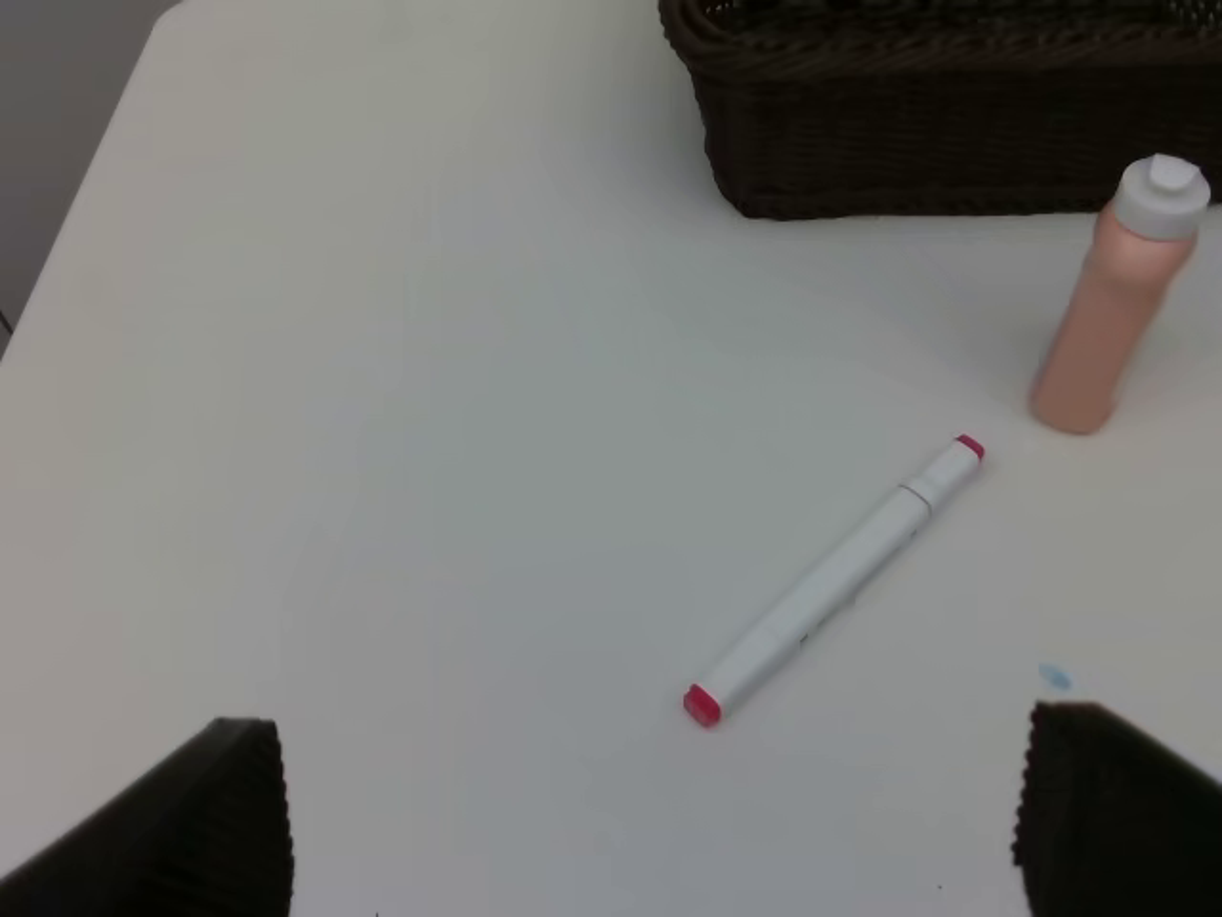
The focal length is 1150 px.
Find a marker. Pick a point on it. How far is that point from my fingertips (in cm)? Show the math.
Where the fingertips would meet: pixel (653, 748), depth ~ 12.4 cm
Marker: pixel (835, 579), depth ~ 38.4 cm
Forward = object depth - fingertip depth = 38.4 - 12.4 = 26.0 cm
Right of the fingertips ~ 6.7 cm
Down from the fingertips ~ 0.8 cm
Straight-line distance = sqrt(forward**2 + right**2 + down**2) = sqrt(26.0**2 + 6.7**2 + 0.8**2) = 26.9 cm
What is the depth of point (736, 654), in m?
0.369
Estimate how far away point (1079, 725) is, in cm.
11.1
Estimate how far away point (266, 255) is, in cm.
51.2
